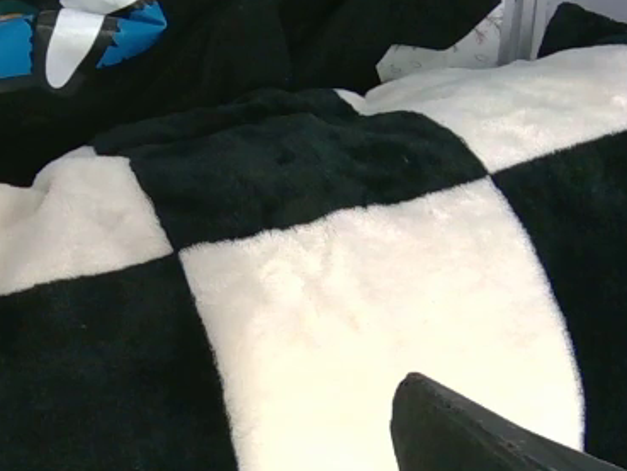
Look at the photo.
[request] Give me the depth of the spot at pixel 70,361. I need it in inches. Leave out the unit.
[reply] 9.6
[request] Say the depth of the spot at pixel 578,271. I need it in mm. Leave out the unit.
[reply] 337
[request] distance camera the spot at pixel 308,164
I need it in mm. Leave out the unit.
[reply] 324
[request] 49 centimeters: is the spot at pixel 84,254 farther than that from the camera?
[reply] No
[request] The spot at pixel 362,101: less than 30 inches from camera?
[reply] Yes
